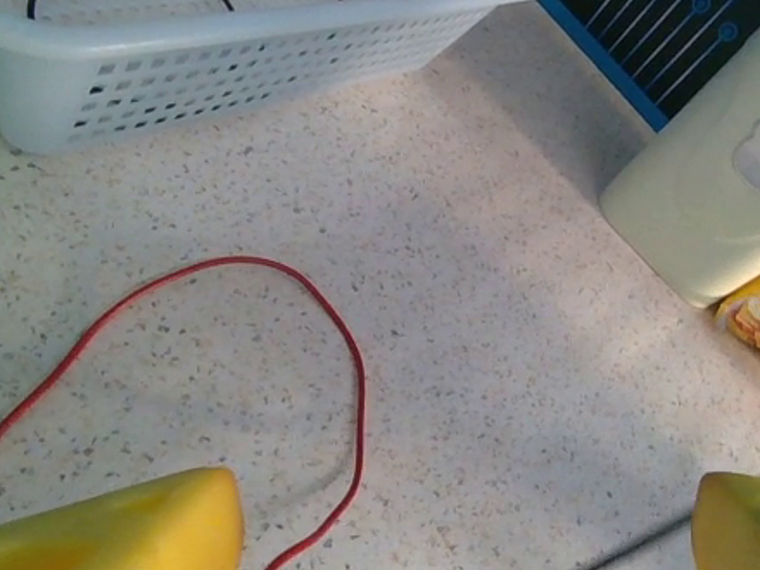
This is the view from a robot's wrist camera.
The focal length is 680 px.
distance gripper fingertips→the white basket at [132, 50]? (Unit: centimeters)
20

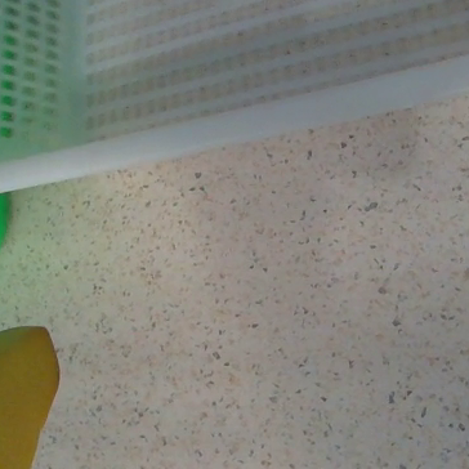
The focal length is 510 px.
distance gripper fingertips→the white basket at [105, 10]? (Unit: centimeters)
33

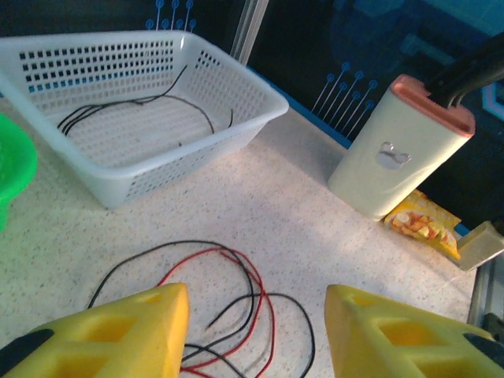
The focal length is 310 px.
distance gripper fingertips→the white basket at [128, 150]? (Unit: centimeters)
41

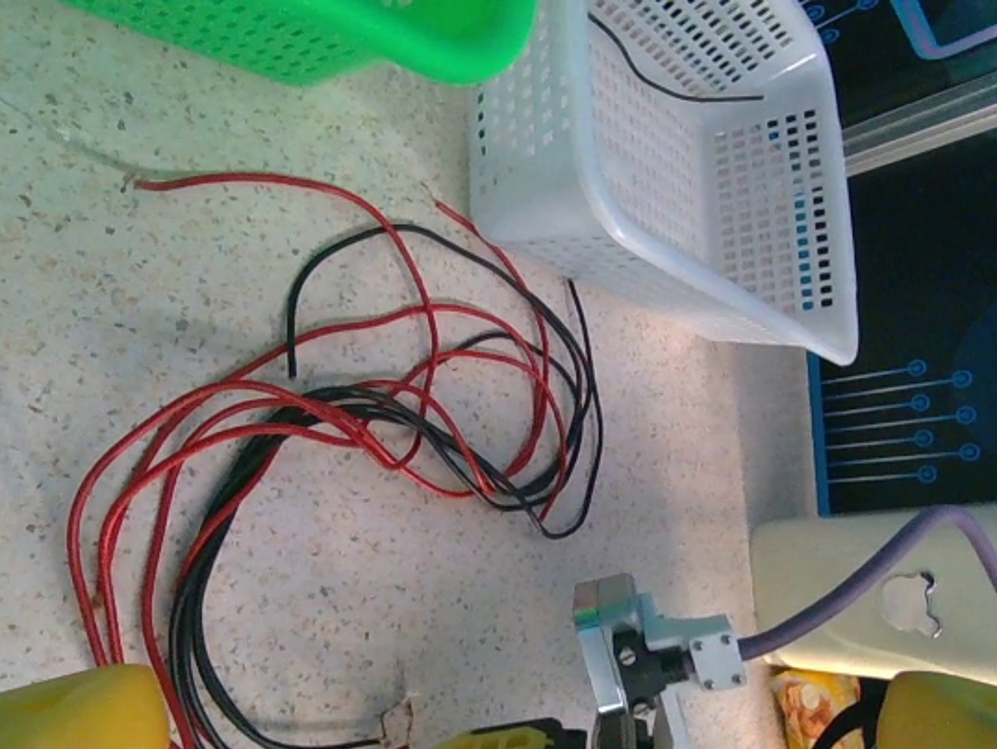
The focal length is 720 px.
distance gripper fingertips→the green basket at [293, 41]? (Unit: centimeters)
25

